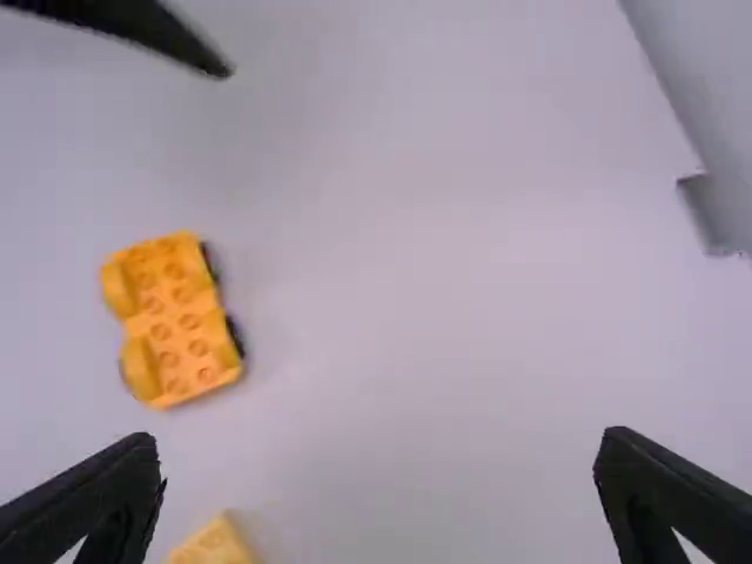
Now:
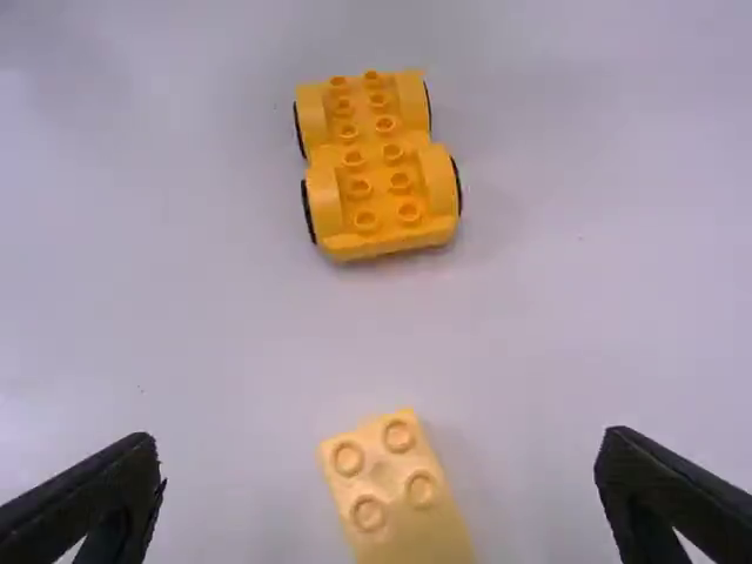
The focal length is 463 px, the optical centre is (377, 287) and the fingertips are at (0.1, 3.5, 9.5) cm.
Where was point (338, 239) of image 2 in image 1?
[155, 401]
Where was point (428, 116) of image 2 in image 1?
[210, 279]
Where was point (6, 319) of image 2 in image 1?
out of view
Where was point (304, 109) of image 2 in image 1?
[109, 286]
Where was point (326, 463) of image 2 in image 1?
out of view
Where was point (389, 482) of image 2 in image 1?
out of view
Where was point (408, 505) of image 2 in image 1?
out of view
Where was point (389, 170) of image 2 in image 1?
[187, 337]
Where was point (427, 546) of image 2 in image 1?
out of view
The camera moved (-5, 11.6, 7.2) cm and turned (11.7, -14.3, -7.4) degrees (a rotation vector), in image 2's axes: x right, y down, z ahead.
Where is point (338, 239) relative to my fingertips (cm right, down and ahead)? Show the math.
In image 1: (155, 401)
Lens distortion: small
Without the rotation = (155, 401) rotated by (-11.7, 14.3, 7.4) degrees = (257, 470)
Disparity in y = 470 − 239 = 231 px
Pixels from centre = 470 − 287 = 183 px
Depth = (focal length × move down − pixels from centre × move ahead) / disparity = (463 × 11.6 − 183 × 7.2) / 231 = (5370.8 − 1317.6) / 231 = 4053.2 / 231 = 17.5 cm
Right of the camera = (x − centre x) × depth / focal length = (338 − 377) × 17.5 / 463 = -1.5 cm
Down from the camera = (y − centre y) × depth / focal length = (239 − 287) × 17.5 / 463 = -1.8 cm
Offset = (right, down, depth) − fingertips = (-1.5, -1.8, 17.5) − (0.1, 3.5, 9.5) = (-1.6, -5.3, 8.0) cm
Would closing now pinch that exact spot? no
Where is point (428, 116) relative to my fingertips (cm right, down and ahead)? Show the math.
In image 1: (210, 279)
Lens distortion: small
Without the rotation = (210, 279) rotated by (-11.7, 14.3, 7.4) degrees = (327, 359)
Disparity in y = 359 − 116 = 243 px
Pixels from centre = 359 − 287 = 72 px
Depth = (focal length × move down − pixels from centre × move ahead) / disparity = (463 × 11.6 − 72 × 7.2) / 243 = (5370.8 − 518.4) / 243 = 4852.4 / 243 = 20.0 cm
Right of the camera = (x − centre x) × depth / focal length = (428 − 377) × 20.0 / 463 = 2.2 cm
Down from the camera = (y − centre y) × depth / focal length = (116 − 287) × 20.0 / 463 = -7.4 cm
Offset = (right, down, depth) − fingertips = (2.2, -7.4, 20.0) − (0.1, 3.5, 9.5) = (2.1, -10.9, 10.5) cm
Would closing now pinch that exact spot? no
